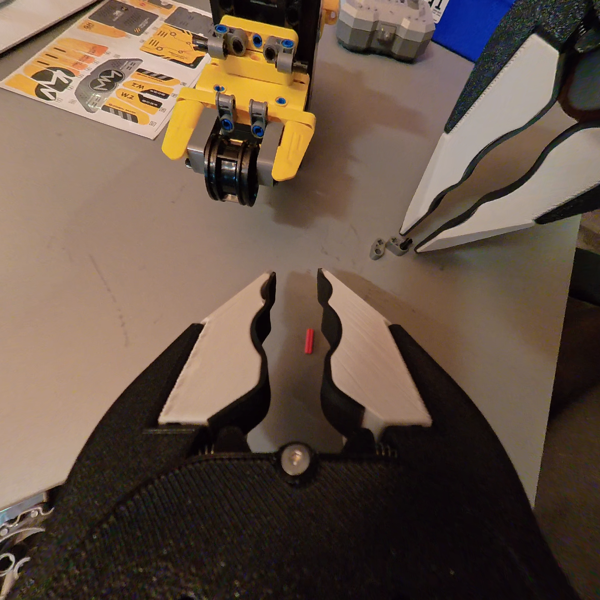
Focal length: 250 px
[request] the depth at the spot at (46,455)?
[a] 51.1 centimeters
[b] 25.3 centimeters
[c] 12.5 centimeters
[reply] [c]
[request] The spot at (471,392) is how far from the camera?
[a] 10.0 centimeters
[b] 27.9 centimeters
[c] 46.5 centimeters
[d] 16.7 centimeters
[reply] [d]
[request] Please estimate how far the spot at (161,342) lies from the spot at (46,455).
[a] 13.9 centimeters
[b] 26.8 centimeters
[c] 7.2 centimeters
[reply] [c]
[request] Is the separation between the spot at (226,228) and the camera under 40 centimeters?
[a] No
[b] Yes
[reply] [b]
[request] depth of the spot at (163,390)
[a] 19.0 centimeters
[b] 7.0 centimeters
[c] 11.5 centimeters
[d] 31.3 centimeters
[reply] [b]
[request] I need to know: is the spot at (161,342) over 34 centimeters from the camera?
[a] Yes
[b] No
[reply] [b]
